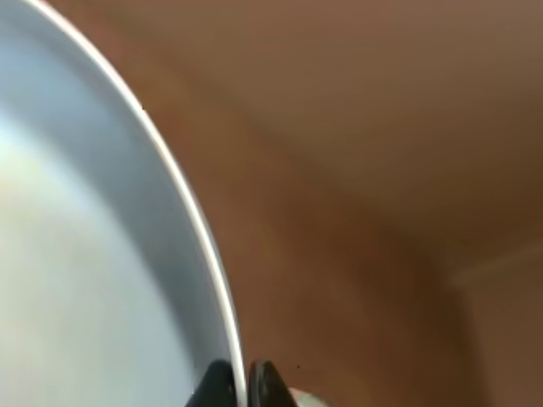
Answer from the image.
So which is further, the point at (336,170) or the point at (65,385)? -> Of the point at (336,170) and the point at (65,385), the more distant from the viewpoint is the point at (336,170).
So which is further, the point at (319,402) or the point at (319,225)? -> Of the point at (319,402) and the point at (319,225), the more distant from the viewpoint is the point at (319,225).
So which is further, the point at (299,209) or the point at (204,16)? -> Of the point at (299,209) and the point at (204,16), the more distant from the viewpoint is the point at (299,209).
